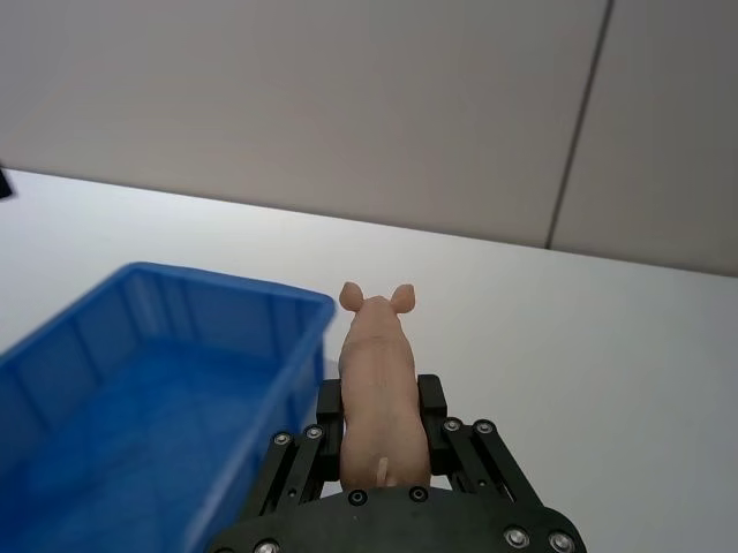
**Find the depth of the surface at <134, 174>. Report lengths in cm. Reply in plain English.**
In camera coordinates, the surface at <134, 174> has a depth of 64.1 centimetres.

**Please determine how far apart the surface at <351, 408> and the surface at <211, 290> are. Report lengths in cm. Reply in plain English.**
The straight-line distance between the surface at <351, 408> and the surface at <211, 290> is 22.1 centimetres.

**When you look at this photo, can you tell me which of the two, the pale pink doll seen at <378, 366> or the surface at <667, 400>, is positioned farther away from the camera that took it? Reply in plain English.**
Comparing how far the pale pink doll seen at <378, 366> and the surface at <667, 400> are from the camera, the farther is the surface at <667, 400>.

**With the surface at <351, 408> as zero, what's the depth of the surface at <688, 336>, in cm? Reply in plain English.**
The surface at <688, 336> sits deeper in the scene than the surface at <351, 408>, by 25.1 centimetres.

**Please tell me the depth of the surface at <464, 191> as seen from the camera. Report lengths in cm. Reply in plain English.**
The camera is separated from the surface at <464, 191> by 52.2 centimetres.

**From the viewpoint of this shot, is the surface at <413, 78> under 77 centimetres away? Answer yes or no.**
Yes.

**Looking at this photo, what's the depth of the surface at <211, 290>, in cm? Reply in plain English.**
The estimated depth of the surface at <211, 290> from the camera is 34.2 centimetres.

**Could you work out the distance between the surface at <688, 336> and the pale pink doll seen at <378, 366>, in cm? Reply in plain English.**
The distance of the surface at <688, 336> from the pale pink doll seen at <378, 366> is about 37.5 centimetres.

